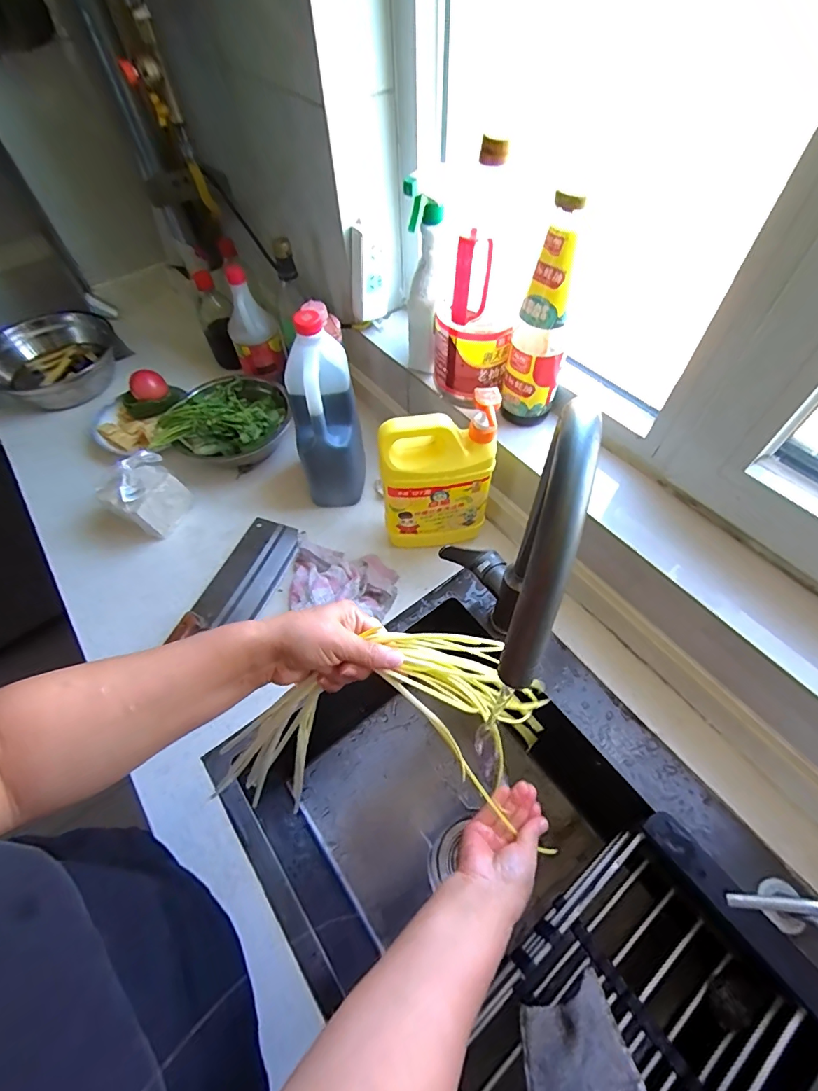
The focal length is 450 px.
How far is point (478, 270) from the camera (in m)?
0.503
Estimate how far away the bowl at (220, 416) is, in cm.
77.2
